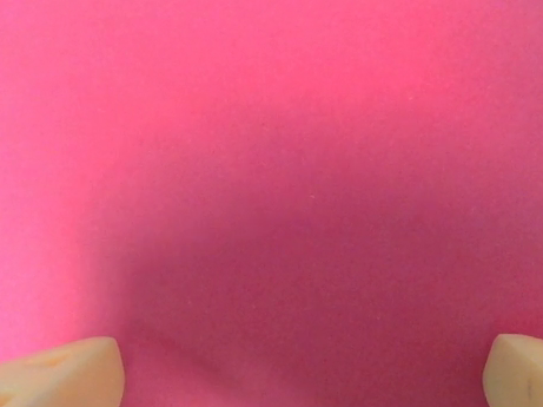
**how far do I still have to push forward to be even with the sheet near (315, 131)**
1.6cm

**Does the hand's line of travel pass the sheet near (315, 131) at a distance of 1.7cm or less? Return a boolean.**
False

